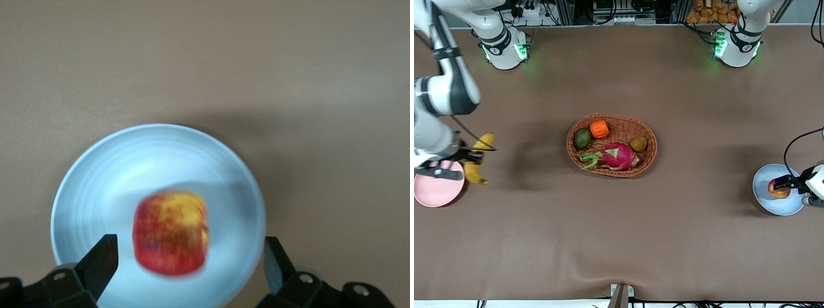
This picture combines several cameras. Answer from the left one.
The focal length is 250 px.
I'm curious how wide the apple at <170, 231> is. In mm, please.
70 mm.
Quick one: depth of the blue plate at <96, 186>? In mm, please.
240 mm.
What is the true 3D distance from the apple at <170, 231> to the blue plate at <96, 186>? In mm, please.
88 mm.
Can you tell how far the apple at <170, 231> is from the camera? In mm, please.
212 mm.
